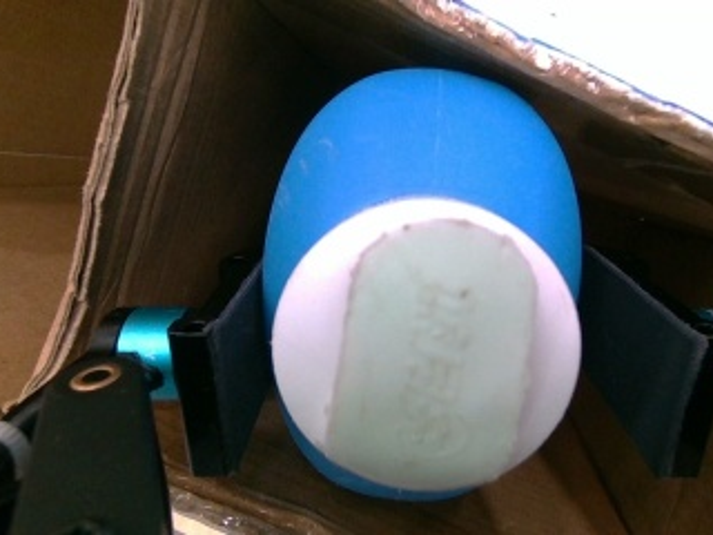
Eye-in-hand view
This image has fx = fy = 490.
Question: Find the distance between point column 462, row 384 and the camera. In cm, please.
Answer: Around 6.3 centimeters.

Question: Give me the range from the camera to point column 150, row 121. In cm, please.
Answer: Around 8.8 centimeters.

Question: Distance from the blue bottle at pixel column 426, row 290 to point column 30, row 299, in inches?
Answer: Around 4.7 inches.

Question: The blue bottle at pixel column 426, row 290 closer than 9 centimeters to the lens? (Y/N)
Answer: Y.

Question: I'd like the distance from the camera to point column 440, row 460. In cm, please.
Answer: Around 6.6 centimeters.

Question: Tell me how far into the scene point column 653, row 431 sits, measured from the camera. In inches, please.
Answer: Around 3.0 inches.

